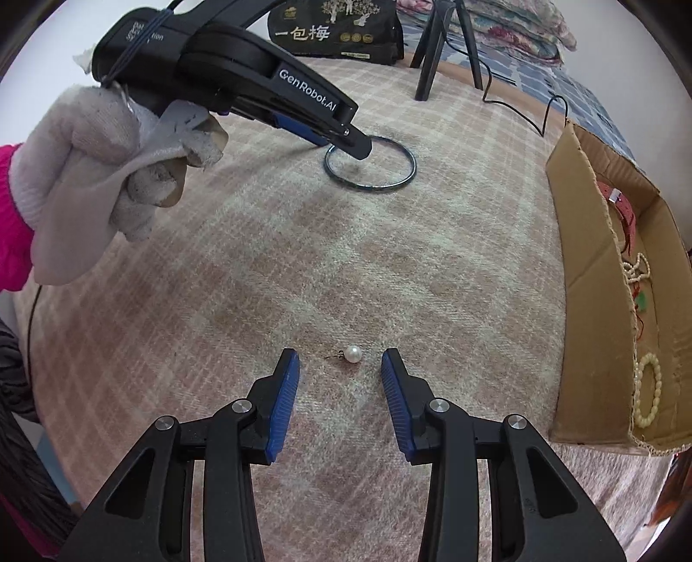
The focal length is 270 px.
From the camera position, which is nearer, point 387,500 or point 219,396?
point 387,500

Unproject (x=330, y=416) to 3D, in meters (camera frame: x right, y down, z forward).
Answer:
(-0.005, 0.061, 0.116)

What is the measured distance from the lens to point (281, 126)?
16.7cm

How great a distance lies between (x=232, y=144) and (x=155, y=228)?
4.17 inches

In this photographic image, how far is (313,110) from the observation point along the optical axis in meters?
0.096

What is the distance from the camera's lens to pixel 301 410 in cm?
11.8

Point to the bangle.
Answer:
[408, 173]

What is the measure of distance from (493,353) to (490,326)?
0.049 ft

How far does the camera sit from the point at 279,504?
97 millimetres

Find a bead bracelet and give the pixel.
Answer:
[646, 396]

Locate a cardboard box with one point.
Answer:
(583, 277)

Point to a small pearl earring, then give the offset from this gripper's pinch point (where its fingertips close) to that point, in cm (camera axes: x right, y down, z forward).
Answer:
(352,355), offset (0.4, -0.4, -0.6)

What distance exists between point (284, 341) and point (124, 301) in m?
0.132

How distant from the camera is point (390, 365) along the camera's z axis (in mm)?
105

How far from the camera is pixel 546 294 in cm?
13.4

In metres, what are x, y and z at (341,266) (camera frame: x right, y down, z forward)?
(0.001, -0.012, 0.148)

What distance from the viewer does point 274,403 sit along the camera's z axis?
3.11 inches

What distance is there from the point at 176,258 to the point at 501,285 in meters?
0.210

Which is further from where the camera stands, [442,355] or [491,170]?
[491,170]

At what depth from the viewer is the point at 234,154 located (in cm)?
20.2
